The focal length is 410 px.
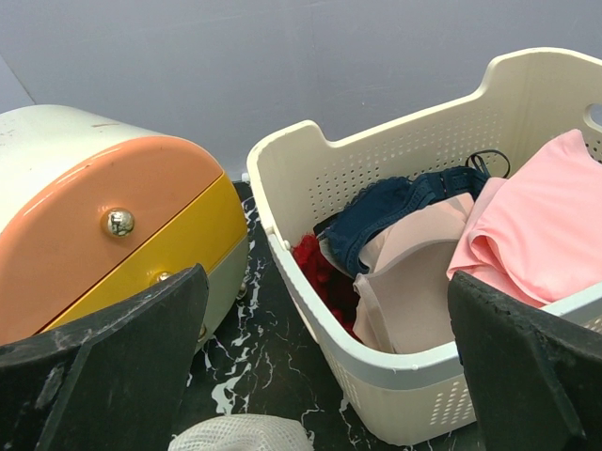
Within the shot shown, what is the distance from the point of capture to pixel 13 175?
0.293m

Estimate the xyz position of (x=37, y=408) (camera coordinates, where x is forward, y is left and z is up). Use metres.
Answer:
(0.068, 0.042, -0.029)

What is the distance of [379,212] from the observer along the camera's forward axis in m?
0.422

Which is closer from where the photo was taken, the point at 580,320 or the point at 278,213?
the point at 580,320

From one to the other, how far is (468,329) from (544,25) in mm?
549

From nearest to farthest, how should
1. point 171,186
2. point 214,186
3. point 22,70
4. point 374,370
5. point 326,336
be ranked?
point 374,370, point 326,336, point 171,186, point 214,186, point 22,70

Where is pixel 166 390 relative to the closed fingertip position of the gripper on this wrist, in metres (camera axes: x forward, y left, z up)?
(-0.032, 0.047, -0.026)

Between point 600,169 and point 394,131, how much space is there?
0.627 feet

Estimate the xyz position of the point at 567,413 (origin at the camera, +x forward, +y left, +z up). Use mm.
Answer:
(69, -48, -34)

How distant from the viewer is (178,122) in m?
0.620

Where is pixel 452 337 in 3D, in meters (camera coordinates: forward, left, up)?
(0.308, -0.119, -0.088)

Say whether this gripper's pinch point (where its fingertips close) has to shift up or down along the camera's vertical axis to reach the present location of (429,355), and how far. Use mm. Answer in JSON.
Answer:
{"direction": "down", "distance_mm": 47}

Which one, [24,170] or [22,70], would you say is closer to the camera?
[24,170]

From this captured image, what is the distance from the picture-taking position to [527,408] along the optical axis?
8.4cm

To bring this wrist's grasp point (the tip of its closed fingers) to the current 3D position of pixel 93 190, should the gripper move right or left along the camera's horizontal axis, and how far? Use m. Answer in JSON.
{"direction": "left", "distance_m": 0.152}

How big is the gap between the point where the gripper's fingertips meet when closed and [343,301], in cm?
27.4

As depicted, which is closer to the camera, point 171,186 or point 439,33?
point 171,186

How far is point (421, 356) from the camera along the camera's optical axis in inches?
8.08

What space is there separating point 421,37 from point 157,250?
0.425m

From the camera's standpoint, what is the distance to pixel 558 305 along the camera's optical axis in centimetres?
21.0

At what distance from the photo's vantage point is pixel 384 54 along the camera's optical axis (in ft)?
1.774

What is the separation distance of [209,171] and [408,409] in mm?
253

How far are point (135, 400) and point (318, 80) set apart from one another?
21.08 inches

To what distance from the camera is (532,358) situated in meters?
0.081

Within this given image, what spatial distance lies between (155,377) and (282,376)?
32.8 centimetres

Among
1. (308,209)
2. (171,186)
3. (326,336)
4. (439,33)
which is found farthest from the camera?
(439,33)

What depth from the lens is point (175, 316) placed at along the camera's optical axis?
0.123m
